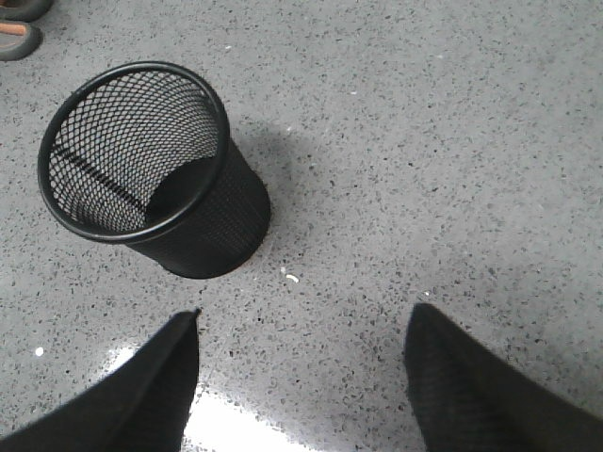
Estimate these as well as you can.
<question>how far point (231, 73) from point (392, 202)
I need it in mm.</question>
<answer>I'd say 149 mm.</answer>
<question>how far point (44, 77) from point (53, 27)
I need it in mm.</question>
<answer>I'd say 48 mm.</answer>
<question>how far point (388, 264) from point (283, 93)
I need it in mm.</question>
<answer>I'd say 137 mm.</answer>
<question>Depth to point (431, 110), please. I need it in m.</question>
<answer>The camera is 0.294 m from point (431, 110).</answer>
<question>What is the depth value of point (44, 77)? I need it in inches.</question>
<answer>13.9 in, roughly.</answer>
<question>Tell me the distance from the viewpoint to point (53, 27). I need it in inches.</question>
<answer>14.5 in from the camera.</answer>
